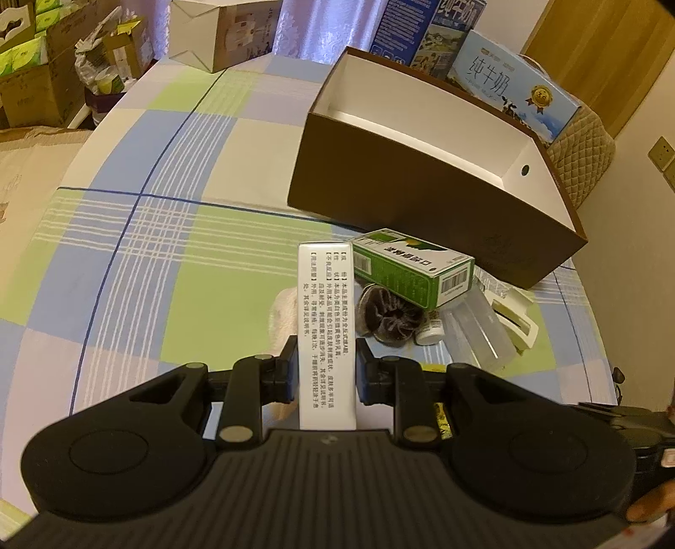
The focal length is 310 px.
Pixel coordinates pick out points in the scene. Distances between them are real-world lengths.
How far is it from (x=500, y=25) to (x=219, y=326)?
0.965 metres

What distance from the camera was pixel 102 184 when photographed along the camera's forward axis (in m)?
0.287

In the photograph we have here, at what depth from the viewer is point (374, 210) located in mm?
319

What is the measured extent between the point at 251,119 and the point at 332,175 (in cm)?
20.6

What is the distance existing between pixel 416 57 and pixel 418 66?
0.035 m

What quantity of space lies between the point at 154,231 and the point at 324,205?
0.585ft

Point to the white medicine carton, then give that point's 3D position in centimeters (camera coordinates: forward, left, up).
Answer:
(325, 333), at (13.0, 0.2, -2.7)

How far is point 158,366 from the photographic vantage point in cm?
21.4

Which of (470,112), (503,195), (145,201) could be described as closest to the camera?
(503,195)

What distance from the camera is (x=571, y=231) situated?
272 mm

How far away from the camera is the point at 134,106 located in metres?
0.369

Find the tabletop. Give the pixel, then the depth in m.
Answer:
(169, 253), 0.272 m

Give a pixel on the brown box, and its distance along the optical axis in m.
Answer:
[421,211], 0.305 m

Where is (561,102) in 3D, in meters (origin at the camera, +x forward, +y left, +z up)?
(0.414, -0.443, 0.316)

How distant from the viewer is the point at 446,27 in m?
0.430

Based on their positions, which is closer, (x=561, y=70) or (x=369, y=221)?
(x=369, y=221)

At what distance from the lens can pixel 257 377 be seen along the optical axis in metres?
0.091

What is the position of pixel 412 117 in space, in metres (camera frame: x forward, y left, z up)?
(0.457, -0.135, 0.244)

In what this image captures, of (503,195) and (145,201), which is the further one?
(145,201)

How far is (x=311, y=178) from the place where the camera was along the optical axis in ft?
0.981
